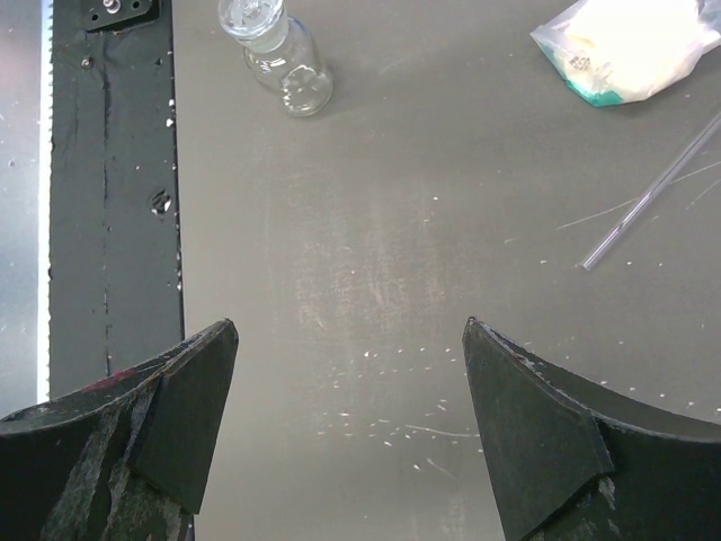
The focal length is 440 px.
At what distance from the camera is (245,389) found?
304 mm

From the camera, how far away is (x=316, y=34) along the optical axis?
1.081 ft

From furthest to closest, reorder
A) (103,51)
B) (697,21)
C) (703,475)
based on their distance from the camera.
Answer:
(103,51) > (697,21) > (703,475)

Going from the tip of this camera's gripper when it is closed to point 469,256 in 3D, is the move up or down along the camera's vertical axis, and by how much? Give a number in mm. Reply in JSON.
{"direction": "up", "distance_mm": 32}

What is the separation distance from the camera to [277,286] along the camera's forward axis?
309 mm

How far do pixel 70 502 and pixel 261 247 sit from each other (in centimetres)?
25.9

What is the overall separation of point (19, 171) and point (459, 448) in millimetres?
414

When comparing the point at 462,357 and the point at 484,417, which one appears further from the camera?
the point at 462,357

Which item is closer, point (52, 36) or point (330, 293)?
point (330, 293)

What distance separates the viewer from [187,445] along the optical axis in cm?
10.7

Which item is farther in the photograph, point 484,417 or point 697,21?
point 697,21

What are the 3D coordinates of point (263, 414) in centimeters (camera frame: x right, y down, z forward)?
(-6.6, 9.5, 29.8)

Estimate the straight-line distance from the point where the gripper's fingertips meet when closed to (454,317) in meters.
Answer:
0.144

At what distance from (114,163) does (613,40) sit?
36.2 cm

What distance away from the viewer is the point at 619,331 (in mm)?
255

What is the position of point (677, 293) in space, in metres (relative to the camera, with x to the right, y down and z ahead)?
(0.182, 0.011, 0.251)

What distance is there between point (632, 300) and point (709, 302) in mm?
39

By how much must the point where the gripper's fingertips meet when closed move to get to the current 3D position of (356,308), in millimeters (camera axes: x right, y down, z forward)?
(1, 2, 145)

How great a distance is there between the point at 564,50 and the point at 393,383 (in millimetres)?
228

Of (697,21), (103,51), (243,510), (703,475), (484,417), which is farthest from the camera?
(103,51)

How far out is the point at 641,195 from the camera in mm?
262

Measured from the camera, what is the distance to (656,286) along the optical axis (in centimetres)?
25.4

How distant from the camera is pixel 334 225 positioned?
30.5 centimetres

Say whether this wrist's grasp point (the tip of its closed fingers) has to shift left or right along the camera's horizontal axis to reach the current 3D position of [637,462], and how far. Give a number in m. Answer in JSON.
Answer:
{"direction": "right", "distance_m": 0.041}

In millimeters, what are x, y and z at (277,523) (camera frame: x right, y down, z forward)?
(-54, 163, 286)

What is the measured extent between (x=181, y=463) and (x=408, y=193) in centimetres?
22.9

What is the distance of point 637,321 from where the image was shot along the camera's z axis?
0.254 m
